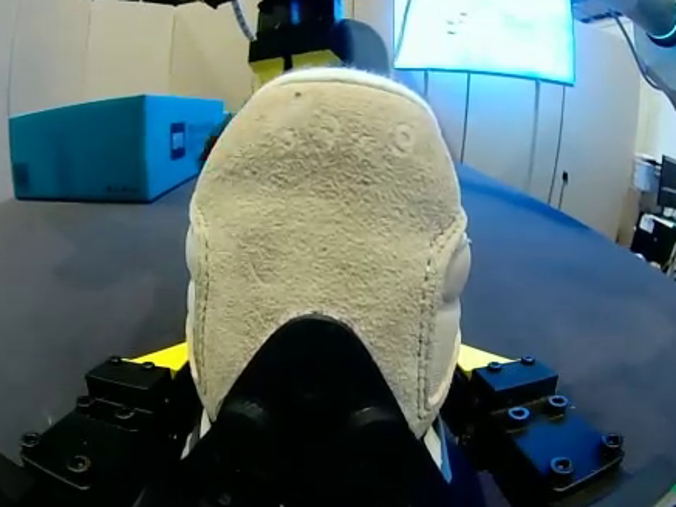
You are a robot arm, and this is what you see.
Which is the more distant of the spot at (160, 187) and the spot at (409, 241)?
The spot at (160, 187).
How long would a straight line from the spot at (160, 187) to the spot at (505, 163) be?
About 2218 millimetres.
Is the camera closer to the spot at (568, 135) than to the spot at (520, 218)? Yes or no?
No.
